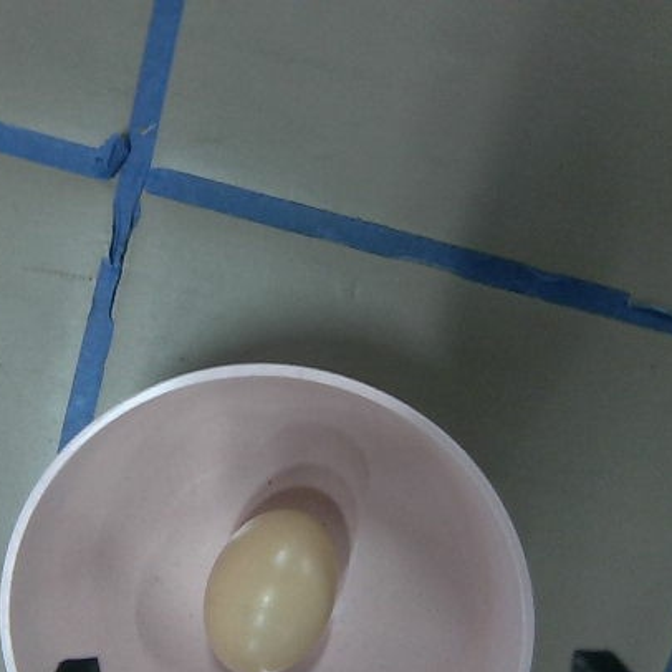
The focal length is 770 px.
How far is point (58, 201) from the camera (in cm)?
26.6
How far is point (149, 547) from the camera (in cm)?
27.3
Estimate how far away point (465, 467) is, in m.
0.203
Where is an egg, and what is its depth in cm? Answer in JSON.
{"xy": [272, 580], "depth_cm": 24.6}
